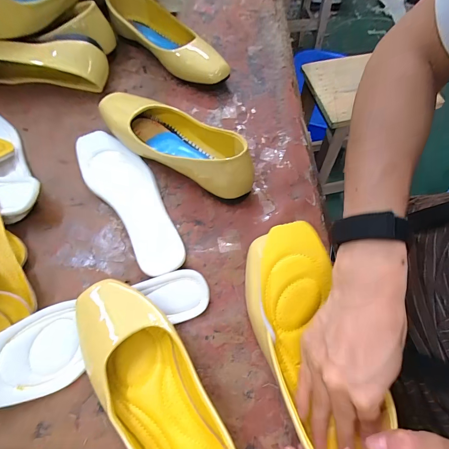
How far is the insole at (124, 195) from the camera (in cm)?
35.3
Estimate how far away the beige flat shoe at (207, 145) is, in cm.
36.7
